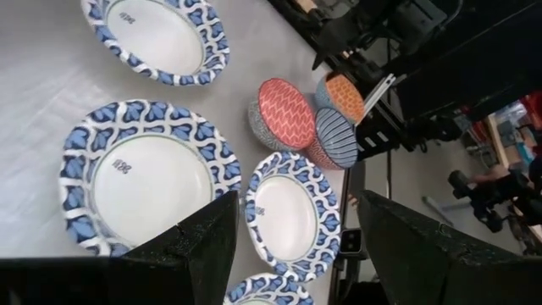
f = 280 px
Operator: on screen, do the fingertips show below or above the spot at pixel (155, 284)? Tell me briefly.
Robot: In the picture, the fingertips are above the spot at pixel (155, 284).
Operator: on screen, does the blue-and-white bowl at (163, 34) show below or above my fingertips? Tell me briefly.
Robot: The blue-and-white bowl at (163, 34) appears above the fingertips in the 2D image.
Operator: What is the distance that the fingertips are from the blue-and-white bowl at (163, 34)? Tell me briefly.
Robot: approx 0.380 m
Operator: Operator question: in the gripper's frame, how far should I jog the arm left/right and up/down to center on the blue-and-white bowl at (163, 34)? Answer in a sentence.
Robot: The gripper should go 0.170 m to the left and 0.086 m up.
